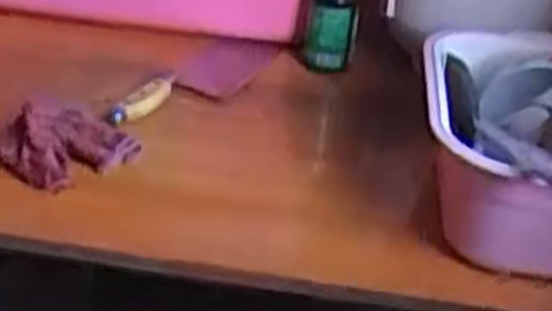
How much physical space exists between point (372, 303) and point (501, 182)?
13.8 cm

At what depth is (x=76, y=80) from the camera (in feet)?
3.71

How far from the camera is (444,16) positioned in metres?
1.14

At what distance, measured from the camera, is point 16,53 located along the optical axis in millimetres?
1131

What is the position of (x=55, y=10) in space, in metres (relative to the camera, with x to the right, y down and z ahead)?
(-0.239, -0.156, 1.092)

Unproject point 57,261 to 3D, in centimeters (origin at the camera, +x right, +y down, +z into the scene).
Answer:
(-17.3, 8.4, 79.6)

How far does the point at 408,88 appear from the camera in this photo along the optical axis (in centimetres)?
121.6

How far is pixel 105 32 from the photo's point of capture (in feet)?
3.56

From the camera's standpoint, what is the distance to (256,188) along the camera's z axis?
87.2 cm

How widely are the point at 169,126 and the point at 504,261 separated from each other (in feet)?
1.10

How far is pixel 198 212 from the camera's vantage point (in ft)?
2.82

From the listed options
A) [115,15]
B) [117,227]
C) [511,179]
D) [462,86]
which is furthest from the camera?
[115,15]

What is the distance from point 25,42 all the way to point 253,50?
256mm

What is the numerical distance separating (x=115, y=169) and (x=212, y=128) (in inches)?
4.48

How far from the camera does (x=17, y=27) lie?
1107 mm

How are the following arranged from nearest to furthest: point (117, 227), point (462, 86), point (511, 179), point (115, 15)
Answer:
point (511, 179) < point (117, 227) < point (462, 86) < point (115, 15)

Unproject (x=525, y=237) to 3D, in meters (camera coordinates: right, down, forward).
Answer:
(0.196, 0.064, 0.784)

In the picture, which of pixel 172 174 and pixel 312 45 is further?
pixel 312 45

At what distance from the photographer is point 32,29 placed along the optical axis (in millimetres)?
1113

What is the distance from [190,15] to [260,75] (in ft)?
0.34

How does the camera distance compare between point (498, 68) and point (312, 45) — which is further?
point (312, 45)

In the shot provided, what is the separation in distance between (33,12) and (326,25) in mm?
321
